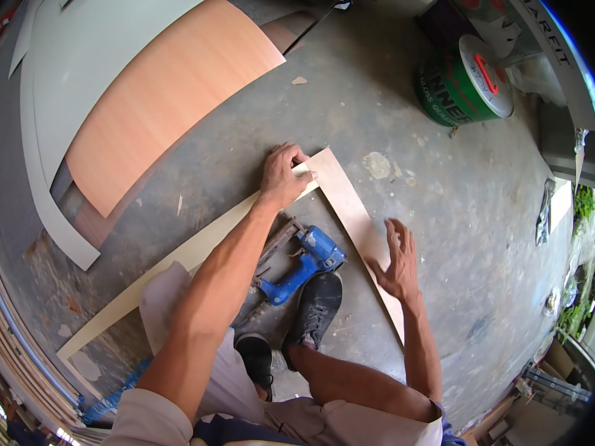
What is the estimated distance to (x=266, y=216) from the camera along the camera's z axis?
377 mm

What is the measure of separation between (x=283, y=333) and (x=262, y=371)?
0.12m

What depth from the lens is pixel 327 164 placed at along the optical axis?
1.490 feet

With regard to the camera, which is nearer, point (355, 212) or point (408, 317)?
point (408, 317)

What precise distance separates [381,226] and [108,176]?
0.63 meters

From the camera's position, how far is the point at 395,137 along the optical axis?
0.47 m

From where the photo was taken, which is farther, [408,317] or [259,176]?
[259,176]

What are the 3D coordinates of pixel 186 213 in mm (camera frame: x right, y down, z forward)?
(-249, -23, 474)

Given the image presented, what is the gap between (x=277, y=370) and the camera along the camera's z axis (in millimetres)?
581

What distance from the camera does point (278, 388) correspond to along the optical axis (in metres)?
0.59

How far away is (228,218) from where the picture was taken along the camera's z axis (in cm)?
45.3

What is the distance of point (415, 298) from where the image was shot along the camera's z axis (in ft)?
1.29

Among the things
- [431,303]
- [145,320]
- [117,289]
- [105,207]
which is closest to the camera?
[145,320]

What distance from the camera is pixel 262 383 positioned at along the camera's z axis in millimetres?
468

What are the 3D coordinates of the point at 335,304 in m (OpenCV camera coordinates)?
(0.092, 0.189, 0.510)

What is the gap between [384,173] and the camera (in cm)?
48.5

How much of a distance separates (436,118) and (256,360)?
776mm

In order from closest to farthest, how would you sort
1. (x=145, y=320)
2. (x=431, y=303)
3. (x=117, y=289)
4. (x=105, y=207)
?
(x=145, y=320), (x=105, y=207), (x=117, y=289), (x=431, y=303)

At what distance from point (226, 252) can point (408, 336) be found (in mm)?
374

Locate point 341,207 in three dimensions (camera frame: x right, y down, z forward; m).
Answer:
(0.092, -0.032, 0.476)

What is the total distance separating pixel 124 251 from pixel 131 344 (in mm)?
358

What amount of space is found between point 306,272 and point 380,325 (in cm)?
29.8
